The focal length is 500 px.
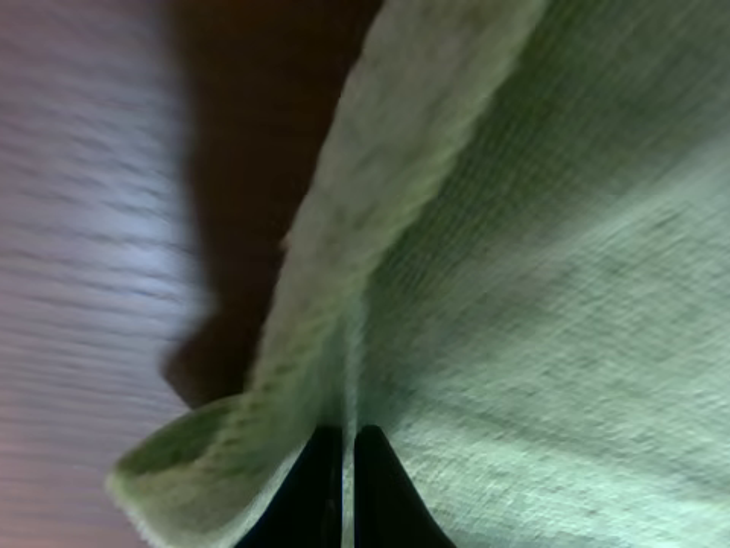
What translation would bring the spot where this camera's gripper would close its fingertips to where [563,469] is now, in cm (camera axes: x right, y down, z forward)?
(4.7, 0.8, 1.2)

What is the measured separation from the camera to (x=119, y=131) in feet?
0.220

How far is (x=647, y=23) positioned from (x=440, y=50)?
0.087 feet

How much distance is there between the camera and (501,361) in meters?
0.090

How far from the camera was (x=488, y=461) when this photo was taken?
0.104 meters

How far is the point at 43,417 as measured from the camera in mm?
95

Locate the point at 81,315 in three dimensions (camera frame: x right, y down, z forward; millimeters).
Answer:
(-49, 7, 83)

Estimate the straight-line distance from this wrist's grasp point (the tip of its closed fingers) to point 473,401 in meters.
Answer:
0.027

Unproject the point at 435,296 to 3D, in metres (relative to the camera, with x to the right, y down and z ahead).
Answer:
(0.012, 0.004, 0.082)

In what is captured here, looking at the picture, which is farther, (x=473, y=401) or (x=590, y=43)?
(x=473, y=401)

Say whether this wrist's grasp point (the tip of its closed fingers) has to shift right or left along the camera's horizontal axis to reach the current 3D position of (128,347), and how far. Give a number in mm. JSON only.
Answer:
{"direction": "left", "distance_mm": 38}

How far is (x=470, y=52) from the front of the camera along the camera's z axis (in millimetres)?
62

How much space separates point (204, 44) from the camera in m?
0.062

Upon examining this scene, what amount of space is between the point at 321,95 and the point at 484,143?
23mm

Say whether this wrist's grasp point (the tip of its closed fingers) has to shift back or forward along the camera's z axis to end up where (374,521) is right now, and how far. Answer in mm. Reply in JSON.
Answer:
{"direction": "back", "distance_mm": 34}

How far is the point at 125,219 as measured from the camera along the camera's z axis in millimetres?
74

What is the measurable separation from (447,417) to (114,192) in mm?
71

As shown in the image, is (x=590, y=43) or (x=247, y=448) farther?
(x=247, y=448)

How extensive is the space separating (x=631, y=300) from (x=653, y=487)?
0.181 ft

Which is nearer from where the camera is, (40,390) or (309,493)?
(309,493)

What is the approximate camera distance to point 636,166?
0.235 feet

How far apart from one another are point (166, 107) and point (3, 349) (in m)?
0.056

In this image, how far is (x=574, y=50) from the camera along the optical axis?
64mm

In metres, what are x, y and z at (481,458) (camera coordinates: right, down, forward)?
(0.024, 0.039, 0.104)
